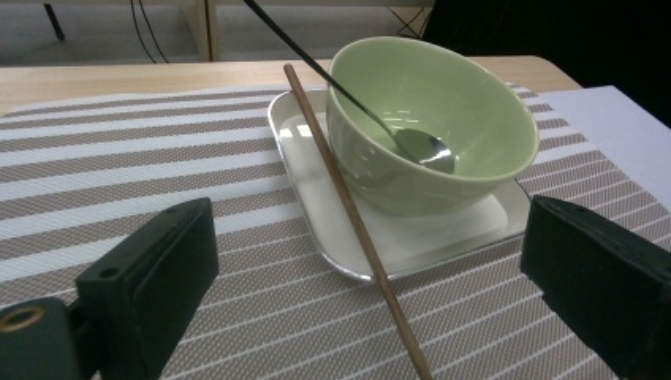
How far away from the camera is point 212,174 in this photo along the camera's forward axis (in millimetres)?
209

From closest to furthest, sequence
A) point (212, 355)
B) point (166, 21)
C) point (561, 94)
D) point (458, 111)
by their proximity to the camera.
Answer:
point (212, 355), point (458, 111), point (561, 94), point (166, 21)

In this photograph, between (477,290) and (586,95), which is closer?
(477,290)

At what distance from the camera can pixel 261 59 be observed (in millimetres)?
1542

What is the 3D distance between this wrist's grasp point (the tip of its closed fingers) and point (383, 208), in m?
0.089

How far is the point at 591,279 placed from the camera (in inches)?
2.67

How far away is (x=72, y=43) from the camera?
4.396ft

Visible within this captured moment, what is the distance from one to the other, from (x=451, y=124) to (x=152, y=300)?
0.720 feet

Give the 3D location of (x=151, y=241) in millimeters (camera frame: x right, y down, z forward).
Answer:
(-38, 11, 70)

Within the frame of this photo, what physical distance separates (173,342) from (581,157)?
0.346m

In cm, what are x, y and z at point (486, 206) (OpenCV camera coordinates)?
(10.4, 1.2, 23.3)

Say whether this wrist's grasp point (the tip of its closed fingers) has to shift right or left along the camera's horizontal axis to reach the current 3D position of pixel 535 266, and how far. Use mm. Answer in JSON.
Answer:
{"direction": "right", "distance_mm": 38}

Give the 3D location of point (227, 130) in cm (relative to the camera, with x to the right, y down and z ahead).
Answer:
(-7.3, -4.0, 23.4)

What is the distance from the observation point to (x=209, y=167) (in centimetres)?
21.2

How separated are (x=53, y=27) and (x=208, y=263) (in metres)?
1.816

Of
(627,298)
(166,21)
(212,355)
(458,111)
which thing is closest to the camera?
(627,298)

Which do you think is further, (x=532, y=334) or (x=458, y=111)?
(x=458, y=111)

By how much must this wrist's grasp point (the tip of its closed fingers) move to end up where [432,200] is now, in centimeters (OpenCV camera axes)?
(3.8, -0.1, 5.8)

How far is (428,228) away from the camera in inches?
8.35

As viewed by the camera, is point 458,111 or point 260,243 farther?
point 458,111

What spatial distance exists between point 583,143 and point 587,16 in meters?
0.984

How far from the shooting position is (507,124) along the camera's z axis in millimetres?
207

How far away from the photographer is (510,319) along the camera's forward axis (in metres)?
0.187

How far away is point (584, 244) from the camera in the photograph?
7.0cm

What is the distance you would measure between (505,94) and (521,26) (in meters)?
1.204

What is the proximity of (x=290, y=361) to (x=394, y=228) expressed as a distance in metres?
0.094

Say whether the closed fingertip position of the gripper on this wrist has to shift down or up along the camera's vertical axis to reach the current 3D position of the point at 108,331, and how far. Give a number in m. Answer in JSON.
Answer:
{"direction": "down", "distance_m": 0.017}
